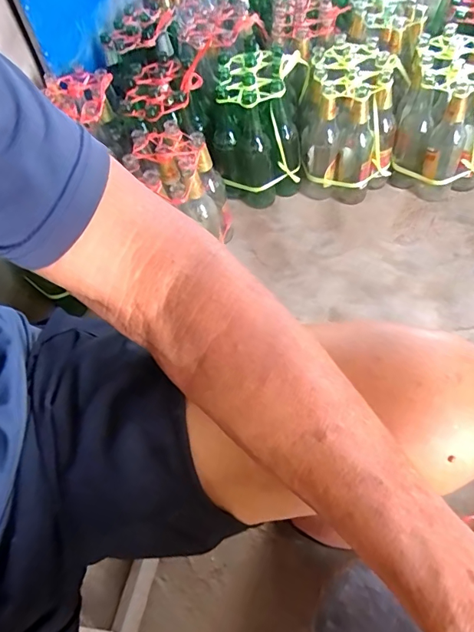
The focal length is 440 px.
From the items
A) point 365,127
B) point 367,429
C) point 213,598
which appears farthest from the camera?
point 365,127

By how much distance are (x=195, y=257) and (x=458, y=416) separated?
0.170 m

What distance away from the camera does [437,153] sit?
3.017ft

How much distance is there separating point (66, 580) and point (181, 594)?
0.358m

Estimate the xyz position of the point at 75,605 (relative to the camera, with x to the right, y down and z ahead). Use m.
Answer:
(-0.143, 0.256, 0.393)

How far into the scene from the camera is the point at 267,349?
22.4 cm

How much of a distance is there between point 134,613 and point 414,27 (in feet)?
4.010

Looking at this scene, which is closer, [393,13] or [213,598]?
[213,598]

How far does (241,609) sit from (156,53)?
116.6 centimetres

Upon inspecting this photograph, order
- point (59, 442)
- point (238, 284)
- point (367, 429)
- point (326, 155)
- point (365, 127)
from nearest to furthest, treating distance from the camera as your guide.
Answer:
point (367, 429)
point (238, 284)
point (59, 442)
point (365, 127)
point (326, 155)

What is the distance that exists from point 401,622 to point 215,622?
0.320m

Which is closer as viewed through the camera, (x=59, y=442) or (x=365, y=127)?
(x=59, y=442)

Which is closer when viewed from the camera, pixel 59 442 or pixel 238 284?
pixel 238 284

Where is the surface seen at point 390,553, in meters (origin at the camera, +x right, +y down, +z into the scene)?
(0.067, 0.103, 0.193)

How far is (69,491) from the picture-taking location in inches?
13.76

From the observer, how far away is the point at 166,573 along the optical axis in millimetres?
685

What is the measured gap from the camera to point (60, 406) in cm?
35.7

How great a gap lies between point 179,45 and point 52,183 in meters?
1.084

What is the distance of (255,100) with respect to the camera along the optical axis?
874 millimetres

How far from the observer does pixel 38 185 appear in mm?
206

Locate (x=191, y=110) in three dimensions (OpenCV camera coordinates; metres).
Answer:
(-0.100, -0.450, 0.969)

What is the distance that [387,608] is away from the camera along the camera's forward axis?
1.448ft

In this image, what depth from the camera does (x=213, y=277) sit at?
0.237 metres
